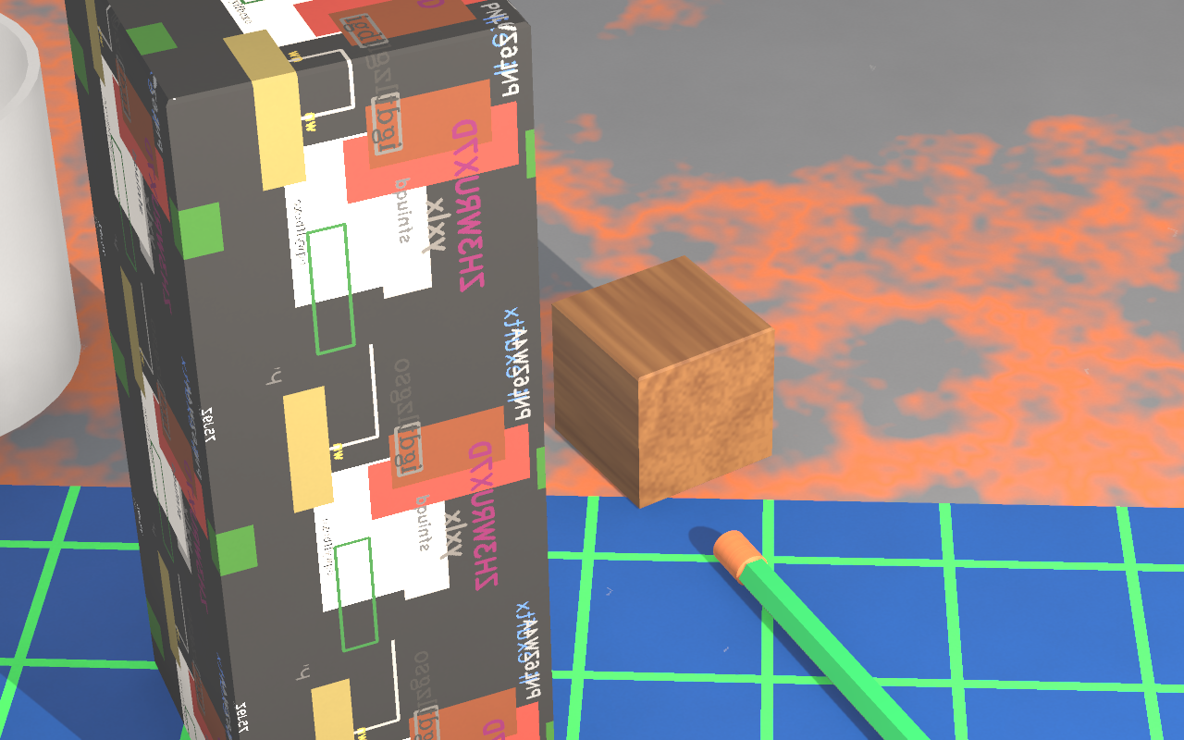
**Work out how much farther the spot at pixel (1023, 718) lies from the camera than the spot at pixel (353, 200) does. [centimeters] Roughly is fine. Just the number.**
12

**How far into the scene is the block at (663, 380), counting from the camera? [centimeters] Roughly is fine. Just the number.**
71

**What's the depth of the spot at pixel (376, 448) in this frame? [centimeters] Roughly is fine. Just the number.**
57

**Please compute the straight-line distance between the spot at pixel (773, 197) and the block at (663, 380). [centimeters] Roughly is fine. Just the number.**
15

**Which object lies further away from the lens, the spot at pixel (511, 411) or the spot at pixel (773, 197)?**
spot at pixel (773, 197)

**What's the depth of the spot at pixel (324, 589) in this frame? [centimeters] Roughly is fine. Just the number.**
59

